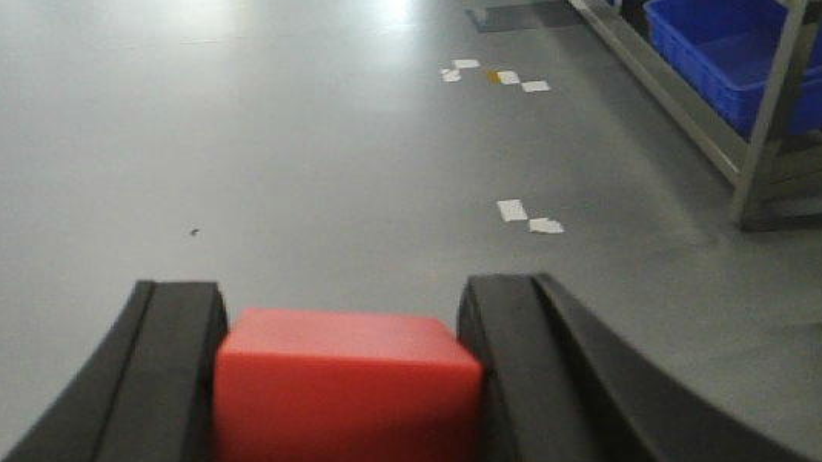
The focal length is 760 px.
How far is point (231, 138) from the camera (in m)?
1.898
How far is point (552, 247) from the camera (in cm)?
153.1
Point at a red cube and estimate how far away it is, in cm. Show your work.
Location: (344, 412)
Opposite edges: (214, 412), (477, 412)
Size in pixels = 477 - 214 = 263 px
Actual size ≈ 3.3 cm
Depth = focal length * actual size / size in pixels = 760 * 3.3 / 263 = 9.5 cm
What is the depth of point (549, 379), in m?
0.090
